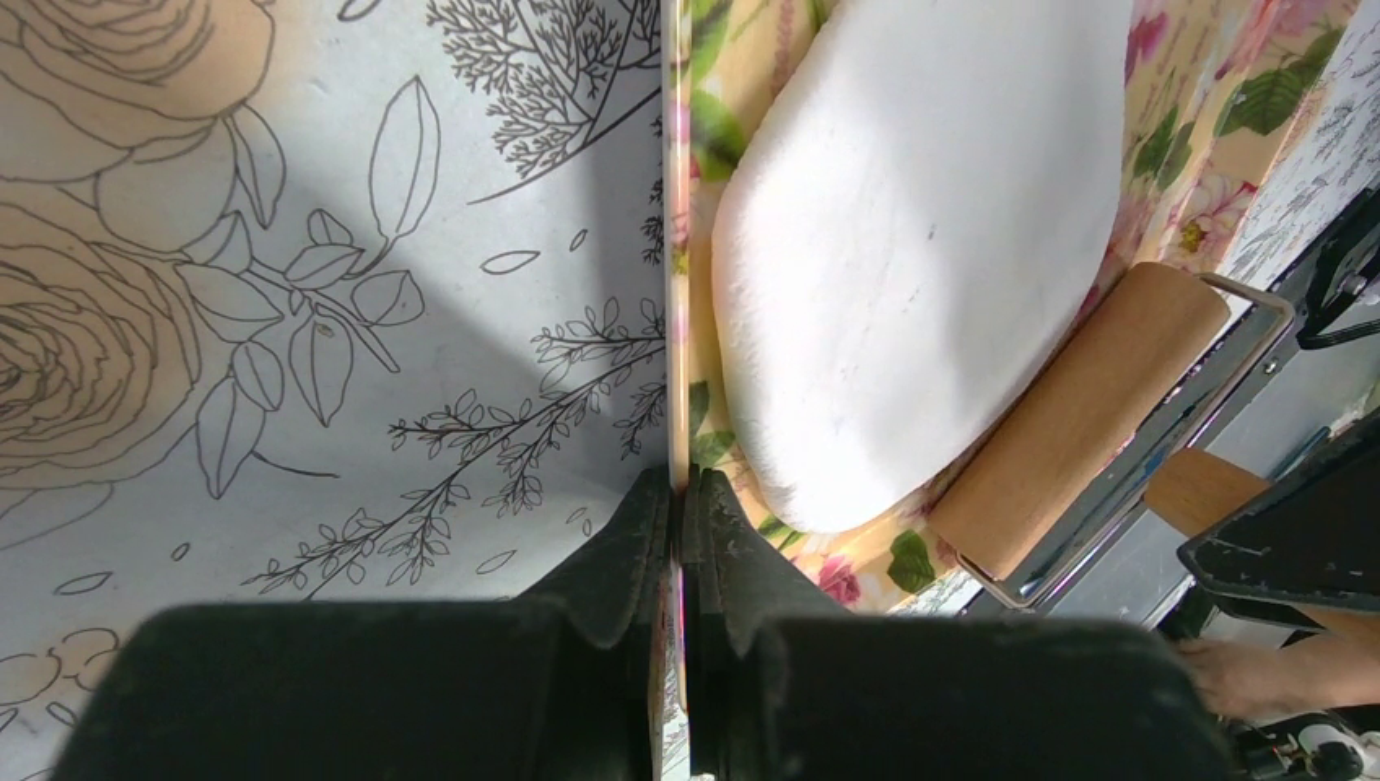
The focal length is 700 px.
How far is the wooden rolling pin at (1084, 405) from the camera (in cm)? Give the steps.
Real size ≈ 10.5 cm
Endpoints: (960, 551), (1193, 279)
Size in the image = √((1193 − 960)² + (551 − 279)²) = 358 px
Depth = focal length × real size / size in the image = 700 × 10.5 / 358 = 20.5 cm
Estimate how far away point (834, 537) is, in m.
0.203
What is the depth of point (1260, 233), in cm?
28.9
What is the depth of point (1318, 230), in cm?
33.4
